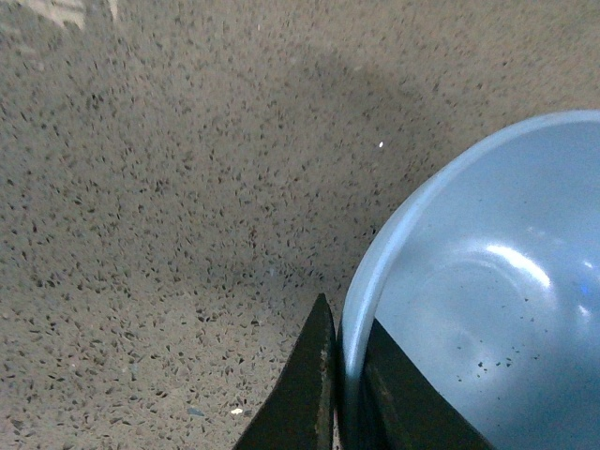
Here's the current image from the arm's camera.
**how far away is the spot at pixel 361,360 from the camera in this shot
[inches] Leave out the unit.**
2.9

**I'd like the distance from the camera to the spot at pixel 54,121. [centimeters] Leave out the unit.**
14.9

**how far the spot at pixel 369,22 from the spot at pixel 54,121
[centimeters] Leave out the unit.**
15.9

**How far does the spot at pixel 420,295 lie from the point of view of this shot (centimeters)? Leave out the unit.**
13.0

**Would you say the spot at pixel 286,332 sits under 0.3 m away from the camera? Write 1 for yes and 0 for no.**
1

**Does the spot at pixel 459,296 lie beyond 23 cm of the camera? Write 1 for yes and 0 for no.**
0

